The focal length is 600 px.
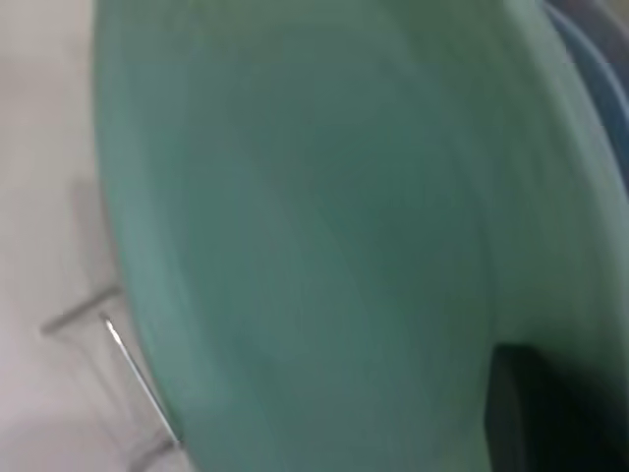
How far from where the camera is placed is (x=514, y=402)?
10.2 centimetres

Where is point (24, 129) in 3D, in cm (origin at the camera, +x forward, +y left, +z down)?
(32.8, 15.5, -6.1)

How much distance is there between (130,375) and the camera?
317mm

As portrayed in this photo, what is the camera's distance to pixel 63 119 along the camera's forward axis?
339mm

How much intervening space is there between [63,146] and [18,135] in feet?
0.075

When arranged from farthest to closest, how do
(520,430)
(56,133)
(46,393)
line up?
(56,133), (46,393), (520,430)

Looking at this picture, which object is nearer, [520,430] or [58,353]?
[520,430]

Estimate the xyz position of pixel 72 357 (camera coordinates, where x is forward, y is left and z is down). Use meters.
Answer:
(0.307, 0.120, 0.059)

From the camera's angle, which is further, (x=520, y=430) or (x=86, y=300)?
(x=86, y=300)

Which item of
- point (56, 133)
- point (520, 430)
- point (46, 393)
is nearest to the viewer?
point (520, 430)

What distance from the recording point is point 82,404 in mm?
302

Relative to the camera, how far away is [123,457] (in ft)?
0.998

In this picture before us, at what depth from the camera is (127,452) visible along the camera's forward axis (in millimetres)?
306

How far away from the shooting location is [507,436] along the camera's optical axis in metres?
0.106

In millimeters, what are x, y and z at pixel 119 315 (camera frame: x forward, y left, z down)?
(323, 102, 40)

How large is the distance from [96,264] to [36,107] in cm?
9.4

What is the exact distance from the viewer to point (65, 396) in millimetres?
300

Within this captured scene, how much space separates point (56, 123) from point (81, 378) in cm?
14.1

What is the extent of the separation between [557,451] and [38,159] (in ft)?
1.019

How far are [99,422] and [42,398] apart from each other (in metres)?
0.030

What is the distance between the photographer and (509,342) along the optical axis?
0.420 ft
